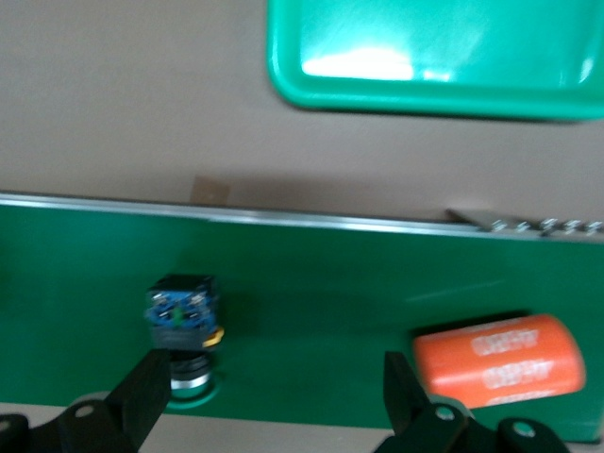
the green tray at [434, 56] lateral offset from jaws	10.6 cm right
the orange cylinder lateral offset from jaws	12.7 cm right
shift to point the fingers at the dark green belt	2.9 cm right, then 2.3 cm up
Up/down to aim the jaws at the orange cylinder (camera frame)	down
